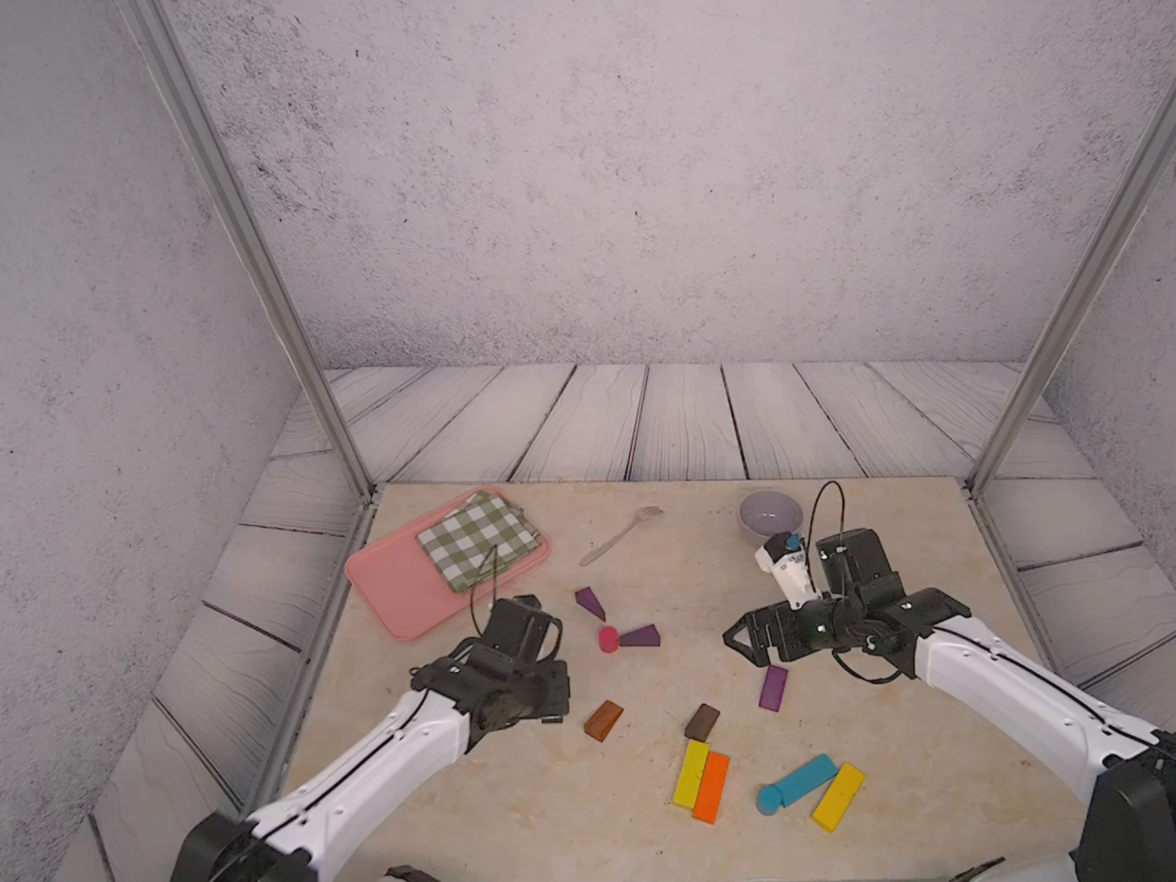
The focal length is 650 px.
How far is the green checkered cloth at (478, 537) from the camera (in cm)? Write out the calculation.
Real size ≈ 17.8 cm
Endpoints: (435, 564), (522, 510)
Size in pixels = √((522 - 435)² + (564 - 510)²) = 102 px
Distance = focal length · real size / size in pixels = 650 · 17.8 / 102 = 113.4 cm
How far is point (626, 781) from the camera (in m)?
0.877
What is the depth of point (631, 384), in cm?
111.0
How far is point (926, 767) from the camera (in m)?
0.883
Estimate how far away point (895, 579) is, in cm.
67.1
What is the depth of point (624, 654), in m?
1.009
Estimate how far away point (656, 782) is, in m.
0.876
